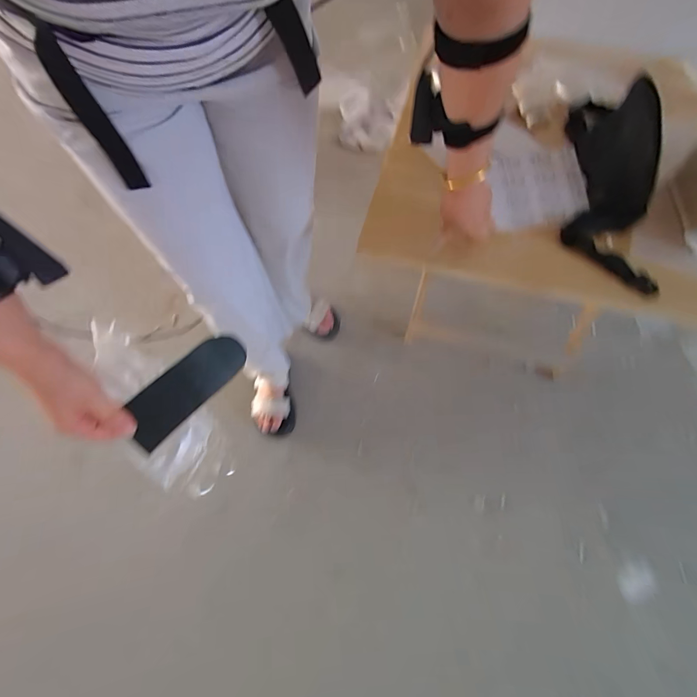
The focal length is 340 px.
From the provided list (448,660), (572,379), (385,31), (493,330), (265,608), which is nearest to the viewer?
(448,660)

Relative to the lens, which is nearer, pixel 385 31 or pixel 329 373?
pixel 329 373

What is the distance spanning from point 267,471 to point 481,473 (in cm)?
66.2

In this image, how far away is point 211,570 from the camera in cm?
88.1

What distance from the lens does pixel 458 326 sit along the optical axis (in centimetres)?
127.0

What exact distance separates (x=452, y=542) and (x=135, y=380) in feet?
2.73

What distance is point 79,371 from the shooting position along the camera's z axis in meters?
0.36

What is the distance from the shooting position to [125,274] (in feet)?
4.01

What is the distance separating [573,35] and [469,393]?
987 mm

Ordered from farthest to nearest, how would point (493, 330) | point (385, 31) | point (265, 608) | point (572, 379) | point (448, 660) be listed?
point (385, 31) > point (493, 330) > point (572, 379) > point (265, 608) > point (448, 660)

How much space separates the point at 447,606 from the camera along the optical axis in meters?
0.79

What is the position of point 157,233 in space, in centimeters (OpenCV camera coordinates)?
(-31.6, -19.1, 56.7)

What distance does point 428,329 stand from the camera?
1.32 meters

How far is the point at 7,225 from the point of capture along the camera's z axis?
314 millimetres

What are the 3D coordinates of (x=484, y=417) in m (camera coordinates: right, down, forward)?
(0.456, 0.231, 1.145)

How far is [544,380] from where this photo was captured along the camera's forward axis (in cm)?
108.8

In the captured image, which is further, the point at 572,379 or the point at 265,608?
the point at 572,379

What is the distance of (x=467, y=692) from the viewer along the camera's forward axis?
69.9cm

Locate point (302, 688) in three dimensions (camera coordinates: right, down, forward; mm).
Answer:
(-99, 731, 736)

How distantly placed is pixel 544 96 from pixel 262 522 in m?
1.28

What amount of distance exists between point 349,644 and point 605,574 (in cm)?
62.8

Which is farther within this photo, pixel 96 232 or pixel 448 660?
pixel 96 232

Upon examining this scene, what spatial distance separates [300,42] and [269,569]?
1.02 metres
